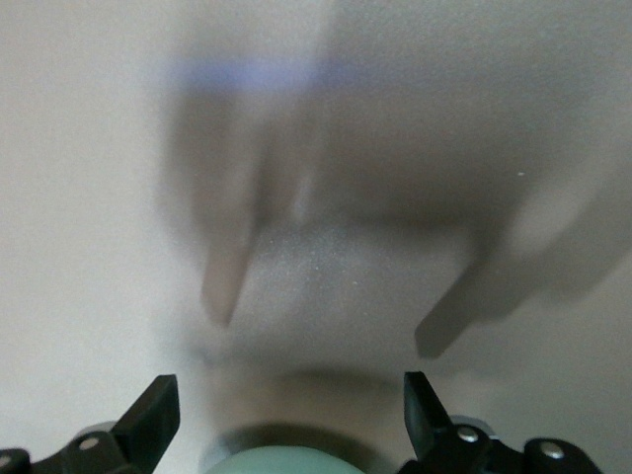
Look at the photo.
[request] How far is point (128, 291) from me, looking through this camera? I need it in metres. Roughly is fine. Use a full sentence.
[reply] Point (128, 291) appears at a camera distance of 0.16 metres.
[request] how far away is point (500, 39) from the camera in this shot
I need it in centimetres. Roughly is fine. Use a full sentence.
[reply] The depth of point (500, 39) is 9 centimetres.
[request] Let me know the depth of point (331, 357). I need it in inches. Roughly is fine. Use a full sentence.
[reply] Seen from the camera, point (331, 357) lies at a depth of 6 inches.
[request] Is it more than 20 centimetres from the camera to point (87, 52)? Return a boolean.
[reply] false
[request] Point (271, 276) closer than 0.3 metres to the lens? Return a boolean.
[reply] true
